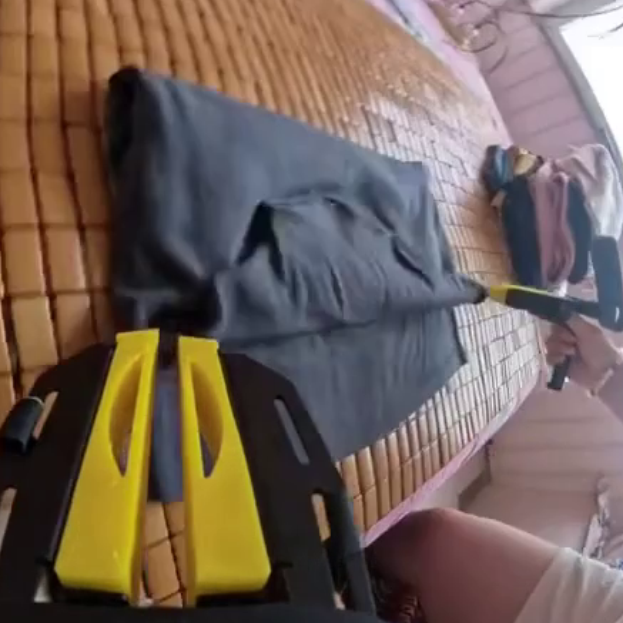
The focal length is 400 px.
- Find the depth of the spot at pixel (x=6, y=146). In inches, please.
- 7.9 in
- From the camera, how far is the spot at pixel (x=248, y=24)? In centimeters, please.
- 43.9 cm
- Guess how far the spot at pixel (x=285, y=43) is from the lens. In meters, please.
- 0.488 m
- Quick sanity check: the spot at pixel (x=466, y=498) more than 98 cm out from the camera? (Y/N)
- Y
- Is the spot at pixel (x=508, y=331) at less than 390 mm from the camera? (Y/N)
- N
